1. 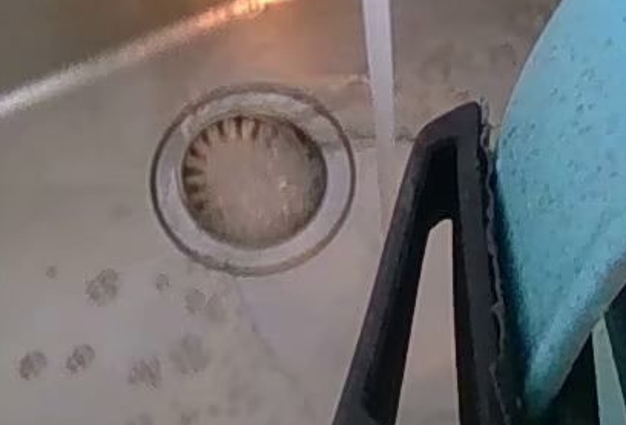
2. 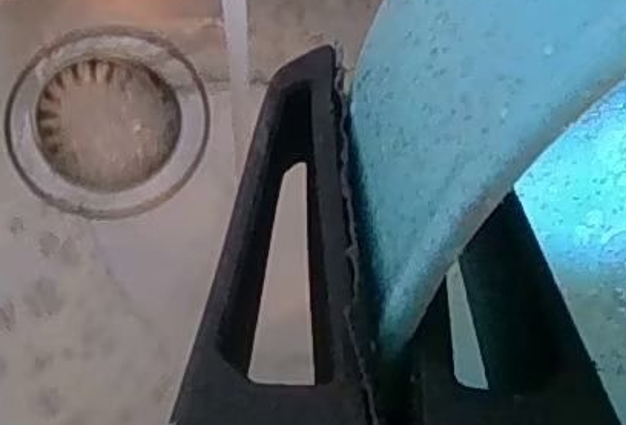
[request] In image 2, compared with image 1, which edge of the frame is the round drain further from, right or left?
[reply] Right
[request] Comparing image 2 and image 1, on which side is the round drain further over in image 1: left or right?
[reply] Right
